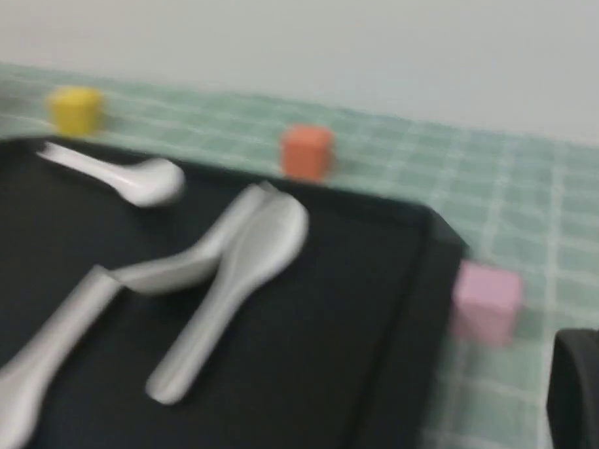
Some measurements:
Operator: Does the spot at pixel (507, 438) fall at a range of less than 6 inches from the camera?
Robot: No
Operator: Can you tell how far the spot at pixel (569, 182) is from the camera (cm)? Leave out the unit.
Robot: 47.3
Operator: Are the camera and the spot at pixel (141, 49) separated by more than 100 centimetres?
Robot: No
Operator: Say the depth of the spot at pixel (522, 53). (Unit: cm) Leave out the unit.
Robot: 50.3
